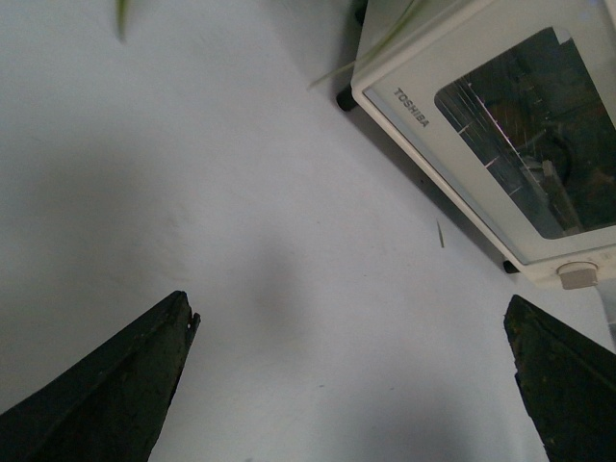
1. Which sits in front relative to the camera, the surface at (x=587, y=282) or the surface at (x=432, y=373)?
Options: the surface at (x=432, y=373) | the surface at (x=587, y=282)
the surface at (x=432, y=373)
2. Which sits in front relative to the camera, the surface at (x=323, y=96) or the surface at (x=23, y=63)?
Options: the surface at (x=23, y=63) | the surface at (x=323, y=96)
the surface at (x=23, y=63)
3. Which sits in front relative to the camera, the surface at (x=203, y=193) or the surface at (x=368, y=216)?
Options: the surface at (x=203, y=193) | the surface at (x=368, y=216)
the surface at (x=203, y=193)
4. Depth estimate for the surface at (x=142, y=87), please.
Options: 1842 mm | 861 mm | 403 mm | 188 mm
188 mm
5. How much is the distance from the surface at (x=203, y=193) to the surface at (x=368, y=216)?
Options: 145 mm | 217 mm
145 mm
